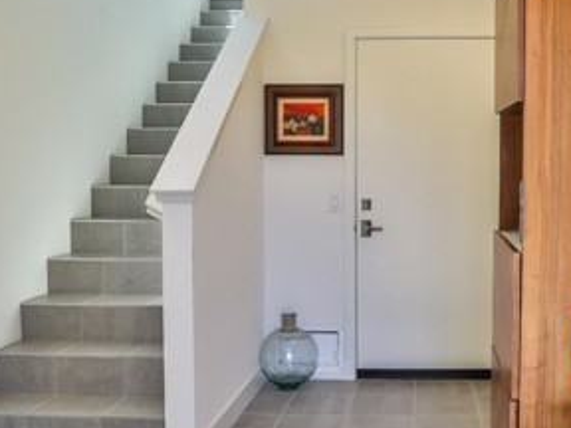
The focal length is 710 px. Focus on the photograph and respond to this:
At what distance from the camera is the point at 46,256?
408 centimetres

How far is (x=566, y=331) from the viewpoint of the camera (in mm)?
1963

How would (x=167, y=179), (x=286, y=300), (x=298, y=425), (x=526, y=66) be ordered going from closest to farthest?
(x=526, y=66)
(x=167, y=179)
(x=298, y=425)
(x=286, y=300)

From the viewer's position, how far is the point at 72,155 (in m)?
4.32

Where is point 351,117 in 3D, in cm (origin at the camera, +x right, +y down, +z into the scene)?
(40, -56, 414)

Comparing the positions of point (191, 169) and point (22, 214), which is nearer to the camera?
point (191, 169)

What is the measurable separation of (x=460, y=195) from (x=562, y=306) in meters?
2.16

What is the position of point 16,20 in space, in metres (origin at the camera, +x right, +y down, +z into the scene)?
(-1.29, -0.95, 3.71)

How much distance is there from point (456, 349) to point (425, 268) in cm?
53

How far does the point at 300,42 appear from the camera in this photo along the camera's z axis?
4193 mm

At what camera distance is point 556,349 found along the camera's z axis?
1973 millimetres

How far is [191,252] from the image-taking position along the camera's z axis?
3.01 metres

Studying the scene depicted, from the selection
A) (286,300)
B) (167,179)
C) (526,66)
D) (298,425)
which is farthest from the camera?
(286,300)

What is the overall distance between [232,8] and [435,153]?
10.7ft

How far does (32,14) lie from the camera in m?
3.84

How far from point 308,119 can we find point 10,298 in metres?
1.81

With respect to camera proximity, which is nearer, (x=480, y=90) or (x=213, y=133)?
(x=213, y=133)

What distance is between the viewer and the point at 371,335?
13.8 ft

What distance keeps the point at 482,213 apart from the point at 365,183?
0.71 meters

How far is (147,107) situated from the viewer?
519 cm

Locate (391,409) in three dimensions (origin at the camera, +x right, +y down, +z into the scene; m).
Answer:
(0.56, 1.03, 3.71)

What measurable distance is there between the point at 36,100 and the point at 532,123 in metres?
2.81
